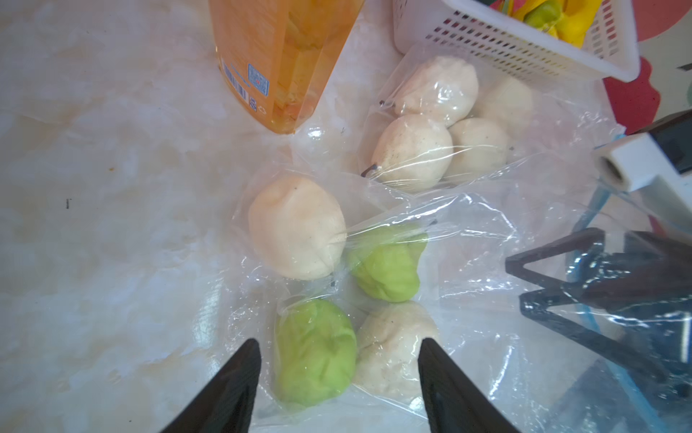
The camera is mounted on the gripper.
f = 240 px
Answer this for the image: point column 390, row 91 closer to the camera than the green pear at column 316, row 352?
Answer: no
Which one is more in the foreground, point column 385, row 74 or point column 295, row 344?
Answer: point column 295, row 344
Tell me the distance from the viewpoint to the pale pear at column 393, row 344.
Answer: 191 mm
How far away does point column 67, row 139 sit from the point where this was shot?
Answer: 186 mm
